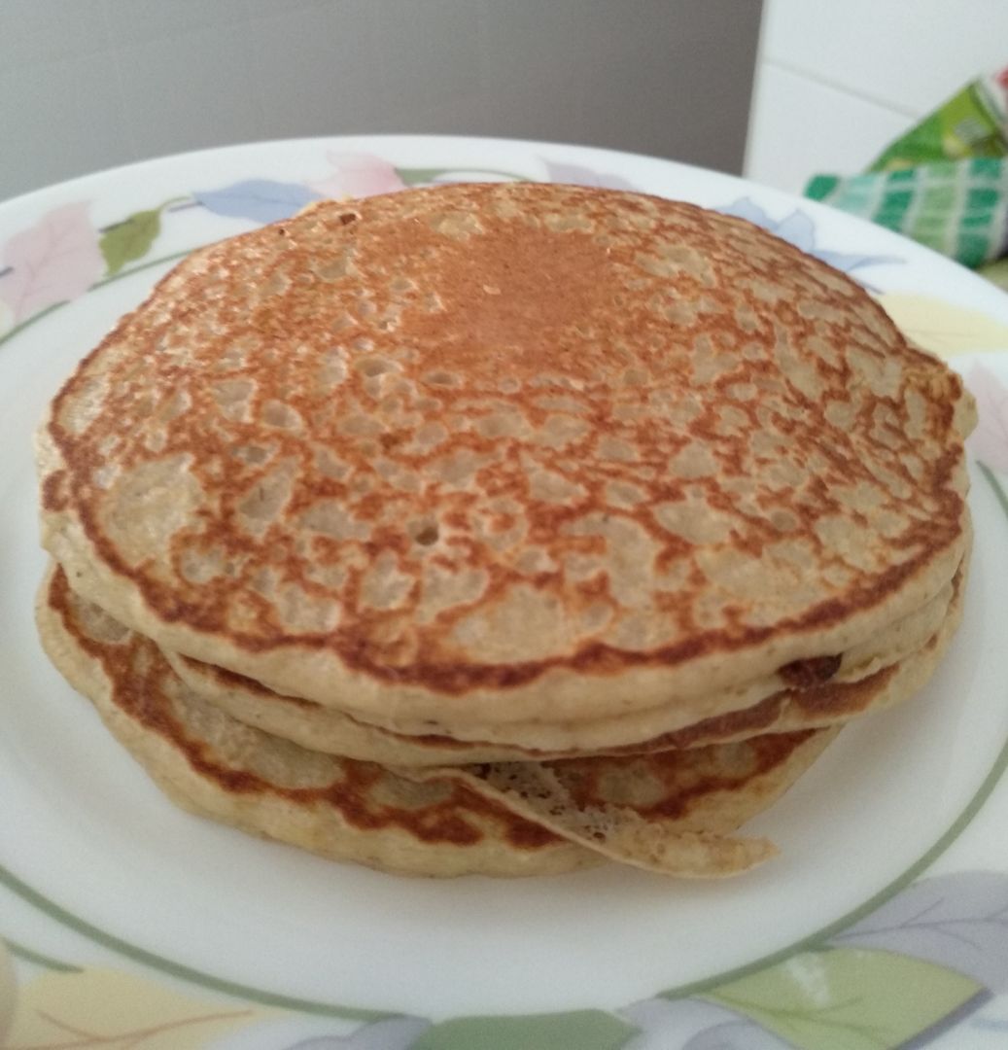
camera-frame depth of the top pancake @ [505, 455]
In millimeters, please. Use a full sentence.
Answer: Measured from the camera, the top pancake @ [505, 455] is 274mm away.
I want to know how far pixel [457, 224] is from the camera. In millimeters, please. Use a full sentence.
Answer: The distance between the lens and pixel [457, 224] is 315mm.
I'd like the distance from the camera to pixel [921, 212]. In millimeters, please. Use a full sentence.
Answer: The depth of pixel [921, 212] is 407mm.
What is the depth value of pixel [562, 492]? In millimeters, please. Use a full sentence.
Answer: In camera coordinates, pixel [562, 492] has a depth of 270mm.
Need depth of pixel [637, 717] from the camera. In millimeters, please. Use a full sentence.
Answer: Pixel [637, 717] is at a depth of 259mm.
